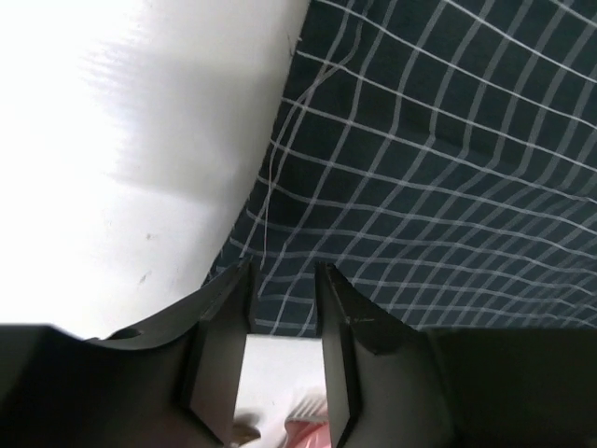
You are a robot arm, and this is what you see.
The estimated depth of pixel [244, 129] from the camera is 0.14 m.
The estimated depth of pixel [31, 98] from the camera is 0.11 m.
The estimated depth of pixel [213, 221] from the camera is 0.16 m.
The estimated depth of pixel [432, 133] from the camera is 0.13 m.
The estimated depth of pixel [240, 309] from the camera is 0.12 m.
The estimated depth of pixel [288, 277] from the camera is 0.17 m.
